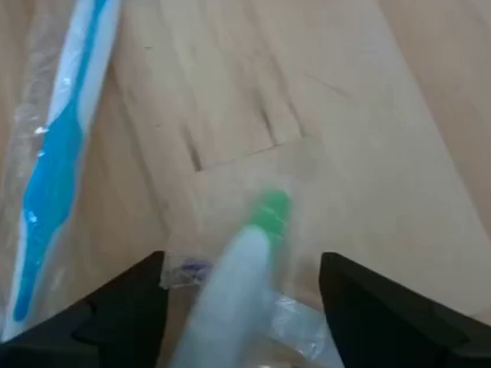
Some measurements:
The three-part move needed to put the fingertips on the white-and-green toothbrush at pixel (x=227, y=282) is 6 millimetres to the left, 3 millimetres down and 3 millimetres back.
